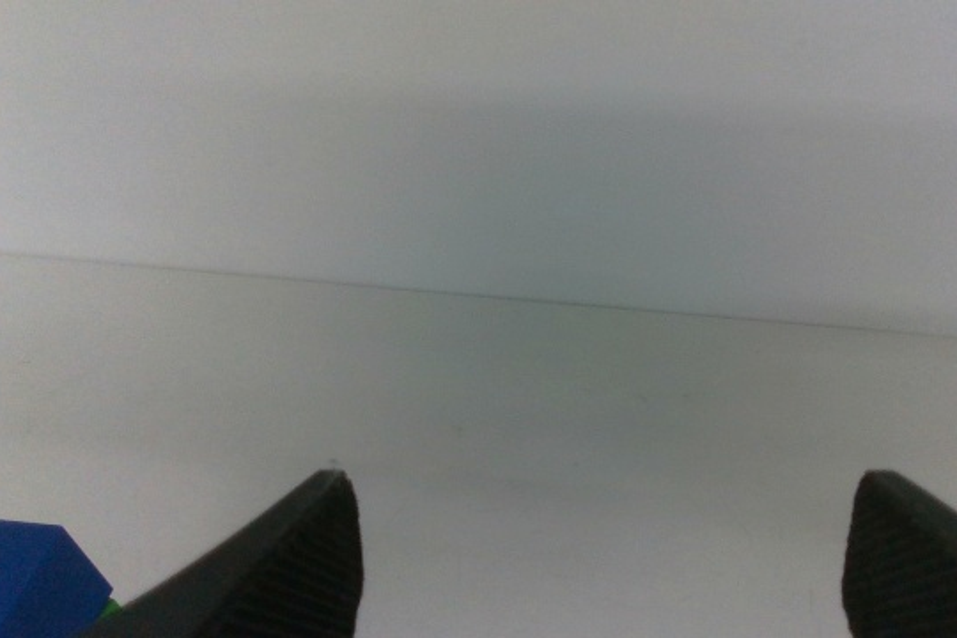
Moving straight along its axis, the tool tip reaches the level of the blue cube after 16.0 centimetres.
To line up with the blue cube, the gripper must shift left.
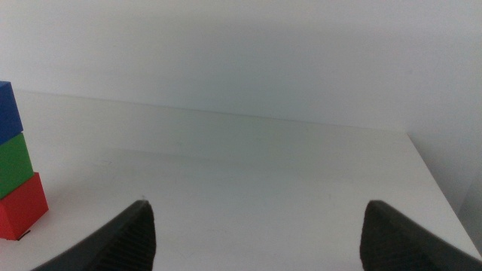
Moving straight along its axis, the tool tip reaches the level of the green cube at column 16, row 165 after 20.0 centimetres.
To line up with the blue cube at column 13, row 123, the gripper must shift left.
